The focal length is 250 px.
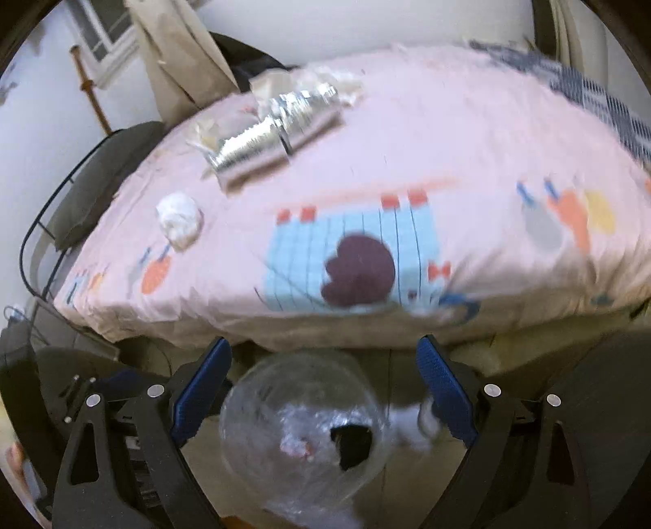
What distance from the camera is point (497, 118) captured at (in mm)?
194

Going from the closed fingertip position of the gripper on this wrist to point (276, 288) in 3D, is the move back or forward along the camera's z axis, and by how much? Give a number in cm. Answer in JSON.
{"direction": "forward", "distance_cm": 3.2}

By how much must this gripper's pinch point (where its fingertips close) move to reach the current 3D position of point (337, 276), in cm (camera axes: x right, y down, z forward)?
(0.9, -3.3, 2.2)

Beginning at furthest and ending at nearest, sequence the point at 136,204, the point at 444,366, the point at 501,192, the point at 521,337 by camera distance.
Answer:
1. the point at 136,204
2. the point at 521,337
3. the point at 501,192
4. the point at 444,366

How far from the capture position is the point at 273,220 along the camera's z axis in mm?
196

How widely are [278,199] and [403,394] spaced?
1.364 ft

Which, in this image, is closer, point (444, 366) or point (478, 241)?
point (444, 366)

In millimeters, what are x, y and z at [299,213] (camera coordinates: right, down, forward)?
(-16, -45, 191)

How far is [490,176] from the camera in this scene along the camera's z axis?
15.4cm

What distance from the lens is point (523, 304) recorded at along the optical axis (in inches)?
5.25

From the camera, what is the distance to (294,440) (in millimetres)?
404

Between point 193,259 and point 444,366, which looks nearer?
point 444,366

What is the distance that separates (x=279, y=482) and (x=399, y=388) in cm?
28.1

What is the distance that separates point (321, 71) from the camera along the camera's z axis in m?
0.267

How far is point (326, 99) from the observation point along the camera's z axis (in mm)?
231

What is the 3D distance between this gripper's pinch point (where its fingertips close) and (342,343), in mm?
88

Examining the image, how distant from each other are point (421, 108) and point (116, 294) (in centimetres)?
43.8

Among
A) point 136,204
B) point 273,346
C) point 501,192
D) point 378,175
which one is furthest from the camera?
point 136,204

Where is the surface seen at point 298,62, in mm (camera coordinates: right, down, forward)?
(-85, -806, 715)

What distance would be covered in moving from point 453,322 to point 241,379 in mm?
318

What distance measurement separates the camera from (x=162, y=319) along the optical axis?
20.7 cm

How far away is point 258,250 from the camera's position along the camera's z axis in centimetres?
18.2

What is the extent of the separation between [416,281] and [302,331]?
99 millimetres

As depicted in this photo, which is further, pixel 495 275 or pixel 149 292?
pixel 149 292

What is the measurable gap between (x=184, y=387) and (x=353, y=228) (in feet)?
0.445

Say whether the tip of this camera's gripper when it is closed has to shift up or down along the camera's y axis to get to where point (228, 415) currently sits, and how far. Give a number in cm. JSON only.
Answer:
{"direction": "down", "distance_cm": 18.7}

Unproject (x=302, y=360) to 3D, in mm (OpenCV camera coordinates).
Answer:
(-26, 131, 354)
